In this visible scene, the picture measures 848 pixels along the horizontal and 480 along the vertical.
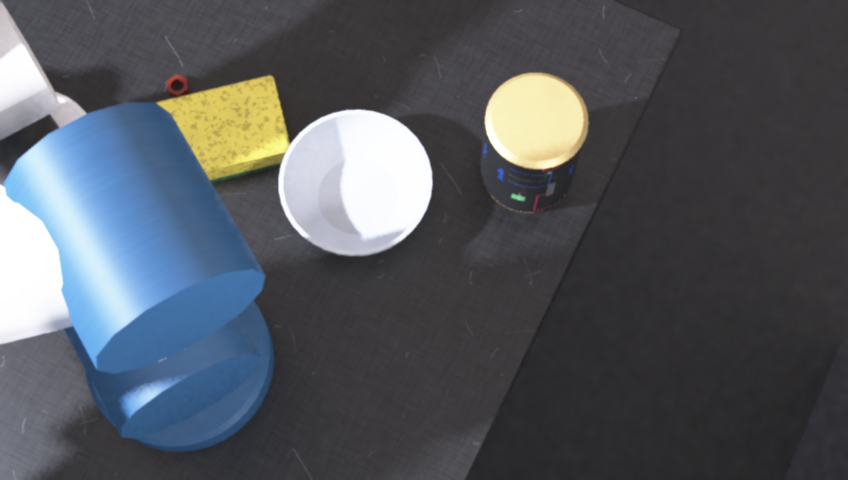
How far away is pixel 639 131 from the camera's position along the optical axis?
68.15 inches

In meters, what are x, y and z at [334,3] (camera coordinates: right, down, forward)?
(-0.074, -0.195, 1.119)

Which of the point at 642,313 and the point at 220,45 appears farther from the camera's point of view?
the point at 642,313

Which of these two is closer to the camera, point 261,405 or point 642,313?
point 261,405

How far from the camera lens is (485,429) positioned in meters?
1.017

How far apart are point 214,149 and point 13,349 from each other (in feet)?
0.710

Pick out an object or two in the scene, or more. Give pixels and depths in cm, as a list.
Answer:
- sponge (233, 127): 105.5 cm
- nut (175, 81): 109.5 cm

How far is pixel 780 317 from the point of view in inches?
65.36

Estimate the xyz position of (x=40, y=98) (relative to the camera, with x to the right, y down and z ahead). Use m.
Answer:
(-0.256, -0.094, 0.903)

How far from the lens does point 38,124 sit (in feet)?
3.187

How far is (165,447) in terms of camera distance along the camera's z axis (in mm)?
992

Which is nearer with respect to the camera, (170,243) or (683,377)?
(170,243)

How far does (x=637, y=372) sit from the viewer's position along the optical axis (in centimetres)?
164.1

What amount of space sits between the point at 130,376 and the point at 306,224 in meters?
0.231

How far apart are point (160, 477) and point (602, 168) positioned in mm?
416

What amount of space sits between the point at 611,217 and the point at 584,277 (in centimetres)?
8.6

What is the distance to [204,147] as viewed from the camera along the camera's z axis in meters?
1.050

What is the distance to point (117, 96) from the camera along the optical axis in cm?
109.6
